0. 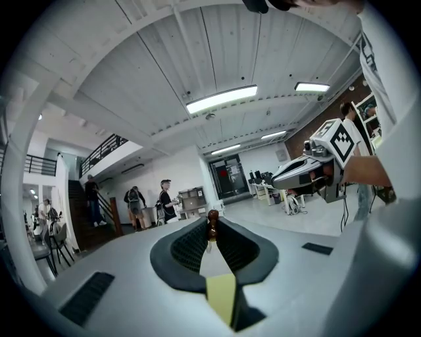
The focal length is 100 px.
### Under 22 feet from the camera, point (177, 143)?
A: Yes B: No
A: Yes

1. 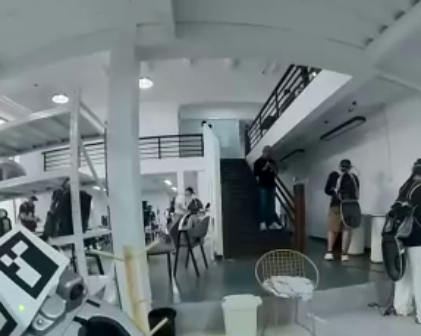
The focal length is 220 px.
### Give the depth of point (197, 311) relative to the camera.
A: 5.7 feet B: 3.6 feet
A: 5.7 feet

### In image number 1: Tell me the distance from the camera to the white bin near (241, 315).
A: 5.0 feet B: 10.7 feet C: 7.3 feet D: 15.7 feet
A: 5.0 feet

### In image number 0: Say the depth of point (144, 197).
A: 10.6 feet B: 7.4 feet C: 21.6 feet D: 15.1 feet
A: 10.6 feet

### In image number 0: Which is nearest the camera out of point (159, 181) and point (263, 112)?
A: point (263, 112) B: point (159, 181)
A: point (263, 112)

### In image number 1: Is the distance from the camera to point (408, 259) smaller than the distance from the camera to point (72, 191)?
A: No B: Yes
A: No

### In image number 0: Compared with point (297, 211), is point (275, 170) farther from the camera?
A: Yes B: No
A: Yes

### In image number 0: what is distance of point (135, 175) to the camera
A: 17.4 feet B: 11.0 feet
B: 11.0 feet

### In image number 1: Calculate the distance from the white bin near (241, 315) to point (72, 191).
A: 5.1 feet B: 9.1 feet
A: 5.1 feet

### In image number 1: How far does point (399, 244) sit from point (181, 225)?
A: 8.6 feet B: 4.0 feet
A: 8.6 feet

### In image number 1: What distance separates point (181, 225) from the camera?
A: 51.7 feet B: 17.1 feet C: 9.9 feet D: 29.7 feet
C: 9.9 feet

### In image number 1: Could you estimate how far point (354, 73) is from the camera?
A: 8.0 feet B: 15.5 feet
A: 8.0 feet

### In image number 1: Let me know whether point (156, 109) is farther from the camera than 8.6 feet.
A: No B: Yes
B: Yes

